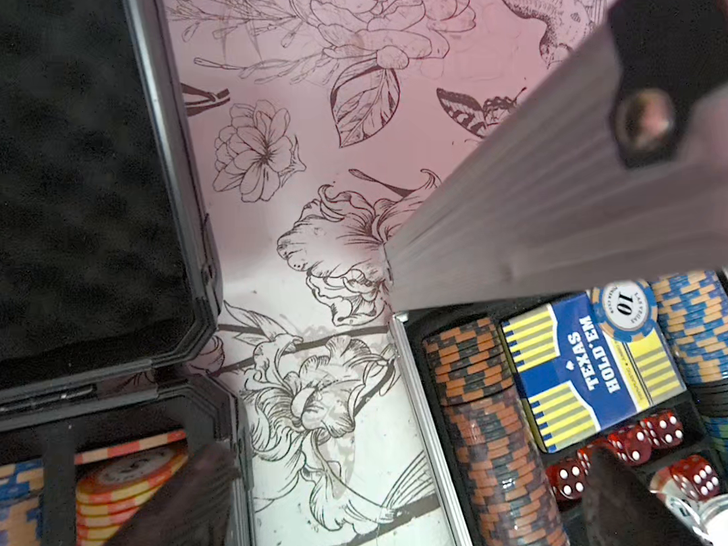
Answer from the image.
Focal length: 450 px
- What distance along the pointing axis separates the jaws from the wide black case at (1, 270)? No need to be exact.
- 0.09 m.
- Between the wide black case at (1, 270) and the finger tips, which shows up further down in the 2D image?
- The finger tips.
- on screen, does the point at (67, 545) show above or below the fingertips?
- Below.
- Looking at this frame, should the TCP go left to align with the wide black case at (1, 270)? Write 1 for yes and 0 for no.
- 1
